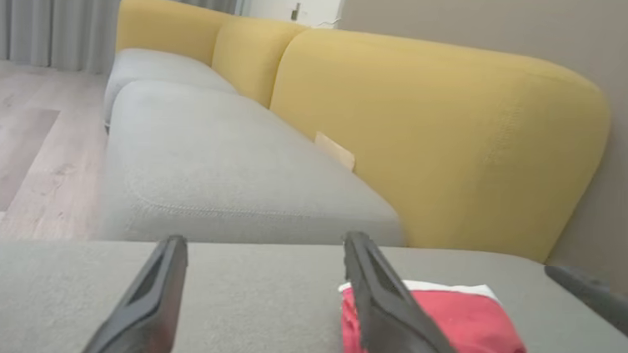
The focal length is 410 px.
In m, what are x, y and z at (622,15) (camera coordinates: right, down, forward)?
(0.617, -0.322, 0.900)

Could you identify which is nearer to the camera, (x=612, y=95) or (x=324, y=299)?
(x=324, y=299)

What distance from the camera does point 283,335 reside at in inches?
12.82

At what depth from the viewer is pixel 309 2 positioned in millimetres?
2206

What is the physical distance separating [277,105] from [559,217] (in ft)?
3.478

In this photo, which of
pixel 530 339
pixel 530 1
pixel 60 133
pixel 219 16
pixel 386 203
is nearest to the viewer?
pixel 530 339

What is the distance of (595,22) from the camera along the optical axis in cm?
94.7

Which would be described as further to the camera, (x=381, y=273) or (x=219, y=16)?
(x=219, y=16)

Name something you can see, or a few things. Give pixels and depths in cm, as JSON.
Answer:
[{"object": "yellow backrest", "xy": [438, 135], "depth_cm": 85.7}]

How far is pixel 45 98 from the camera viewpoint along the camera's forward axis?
2.208m

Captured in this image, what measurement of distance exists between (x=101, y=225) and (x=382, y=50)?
815mm

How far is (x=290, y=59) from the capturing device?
5.244 ft

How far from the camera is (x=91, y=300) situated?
0.303 m

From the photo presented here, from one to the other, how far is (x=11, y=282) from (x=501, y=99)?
0.772 m

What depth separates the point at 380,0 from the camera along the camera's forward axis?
5.474 feet

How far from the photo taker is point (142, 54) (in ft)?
7.333

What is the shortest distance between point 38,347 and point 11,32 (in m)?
3.624

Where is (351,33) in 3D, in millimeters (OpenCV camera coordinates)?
(114, -450, 1354)
